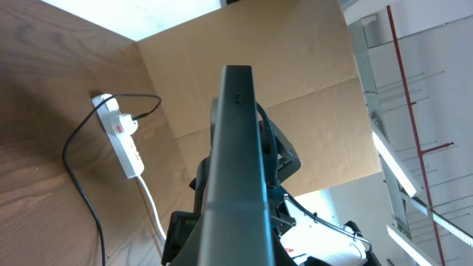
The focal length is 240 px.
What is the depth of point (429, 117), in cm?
282.8
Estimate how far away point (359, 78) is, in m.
0.911
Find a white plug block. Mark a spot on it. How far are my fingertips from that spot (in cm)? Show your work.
Where the fingertips would meet: pixel (236, 218), depth ≈ 9.5 cm
White plug block: pixel (112, 118), depth ≈ 54.0 cm
Forward = object depth - fingertip depth = 54.0 - 9.5 = 44.5 cm
Right of the fingertips ≈ -28.3 cm
Down from the fingertips ≈ -6.8 cm
Straight-line distance = sqrt(forward^2 + right^2 + down^2) = sqrt(44.5^2 + (-28.3)^2 + (-6.8)^2) = 53.2 cm
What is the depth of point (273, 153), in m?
0.245
